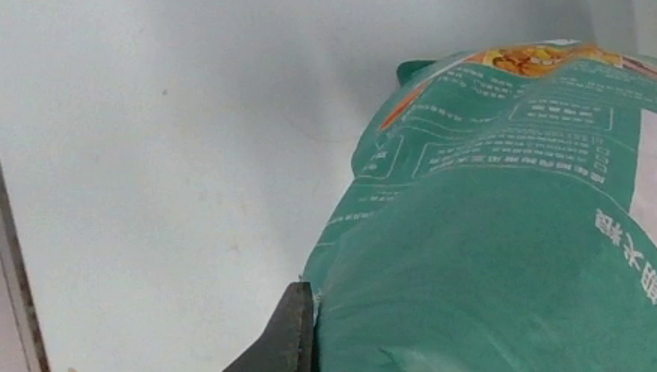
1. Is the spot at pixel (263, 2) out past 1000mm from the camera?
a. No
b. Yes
a. No
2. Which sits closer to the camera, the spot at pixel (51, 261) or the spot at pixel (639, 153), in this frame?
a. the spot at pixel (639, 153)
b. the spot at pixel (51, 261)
a. the spot at pixel (639, 153)
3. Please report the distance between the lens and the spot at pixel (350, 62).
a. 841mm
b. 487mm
b. 487mm
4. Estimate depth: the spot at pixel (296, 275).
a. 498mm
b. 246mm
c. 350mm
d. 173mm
a. 498mm
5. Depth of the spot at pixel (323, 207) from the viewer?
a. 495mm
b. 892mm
a. 495mm
